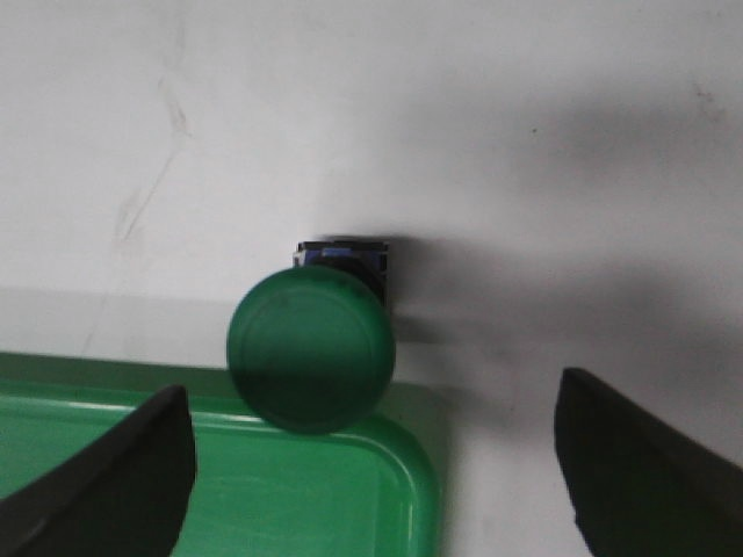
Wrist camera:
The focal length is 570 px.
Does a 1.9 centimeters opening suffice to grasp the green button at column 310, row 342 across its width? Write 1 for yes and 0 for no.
0
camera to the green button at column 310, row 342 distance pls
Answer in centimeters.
Maybe 12.8 centimeters.
